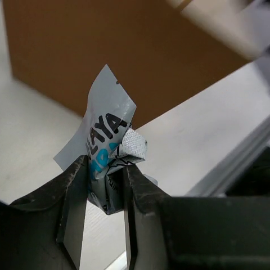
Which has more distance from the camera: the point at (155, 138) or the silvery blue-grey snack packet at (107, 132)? Probably the point at (155, 138).
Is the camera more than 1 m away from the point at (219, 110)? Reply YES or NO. NO
